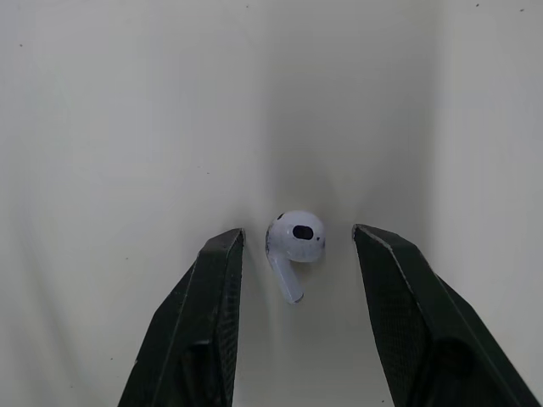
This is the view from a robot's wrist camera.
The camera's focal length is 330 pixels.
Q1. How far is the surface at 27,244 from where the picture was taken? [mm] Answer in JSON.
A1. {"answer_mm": 99}

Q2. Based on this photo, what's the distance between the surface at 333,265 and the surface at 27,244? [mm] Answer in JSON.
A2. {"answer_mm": 93}

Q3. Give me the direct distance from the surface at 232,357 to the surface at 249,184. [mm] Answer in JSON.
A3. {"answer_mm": 48}

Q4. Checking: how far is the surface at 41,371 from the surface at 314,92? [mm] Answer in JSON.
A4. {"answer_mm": 125}

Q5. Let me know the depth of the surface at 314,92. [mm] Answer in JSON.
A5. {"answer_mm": 94}

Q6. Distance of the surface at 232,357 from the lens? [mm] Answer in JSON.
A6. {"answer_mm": 72}

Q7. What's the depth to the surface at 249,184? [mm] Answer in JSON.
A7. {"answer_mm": 98}

